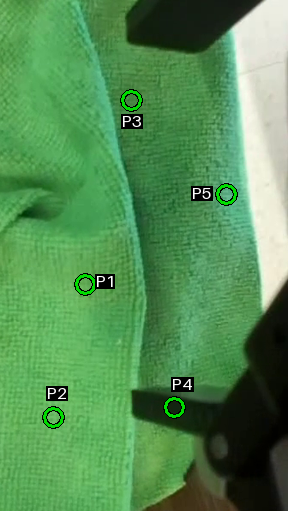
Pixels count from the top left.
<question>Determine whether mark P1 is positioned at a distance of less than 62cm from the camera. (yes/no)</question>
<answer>Yes.</answer>
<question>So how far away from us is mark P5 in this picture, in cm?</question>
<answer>28.3</answer>
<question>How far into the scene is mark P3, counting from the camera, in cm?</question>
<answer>27.8</answer>
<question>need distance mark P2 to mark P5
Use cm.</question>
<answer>12.2</answer>
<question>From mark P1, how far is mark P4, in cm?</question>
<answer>12.3</answer>
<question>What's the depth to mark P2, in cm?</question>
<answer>25.1</answer>
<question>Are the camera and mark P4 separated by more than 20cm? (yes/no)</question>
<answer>No.</answer>
